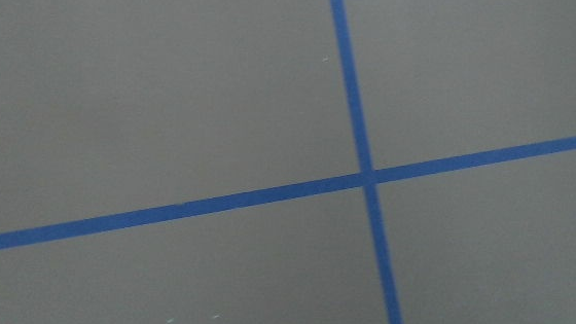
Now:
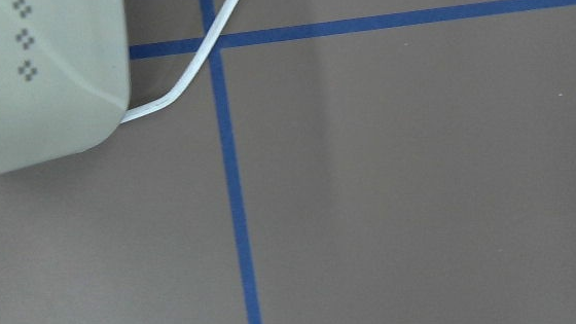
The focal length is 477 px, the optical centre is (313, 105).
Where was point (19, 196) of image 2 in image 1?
out of view
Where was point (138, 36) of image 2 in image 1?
out of view
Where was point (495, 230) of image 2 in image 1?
out of view
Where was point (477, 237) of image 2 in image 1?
out of view
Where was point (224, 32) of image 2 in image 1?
out of view
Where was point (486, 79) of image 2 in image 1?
[70, 312]
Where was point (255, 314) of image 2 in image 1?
out of view
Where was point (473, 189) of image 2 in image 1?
out of view
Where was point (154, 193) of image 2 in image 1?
out of view
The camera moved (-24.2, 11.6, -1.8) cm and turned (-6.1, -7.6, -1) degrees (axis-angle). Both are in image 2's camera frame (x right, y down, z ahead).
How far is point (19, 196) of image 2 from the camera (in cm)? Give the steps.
Same point in image 1: out of view, so can't triangulate
Depth ≈ 34.0 cm
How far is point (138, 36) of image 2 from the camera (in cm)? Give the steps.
Same point in image 1: out of view, so can't triangulate
Depth ≈ 33.8 cm
